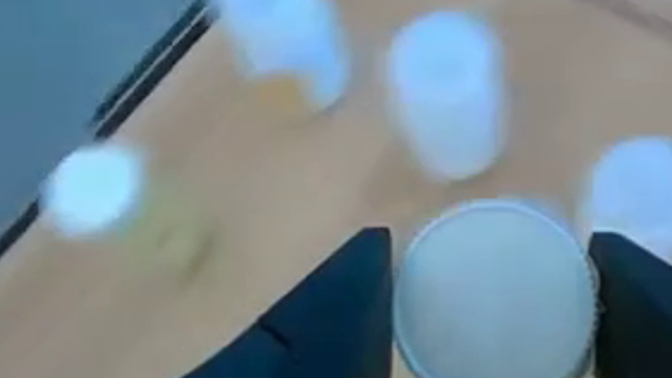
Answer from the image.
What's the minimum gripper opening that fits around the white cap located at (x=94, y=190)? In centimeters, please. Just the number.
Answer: 3
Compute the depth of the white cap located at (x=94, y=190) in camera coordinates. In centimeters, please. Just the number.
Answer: 22
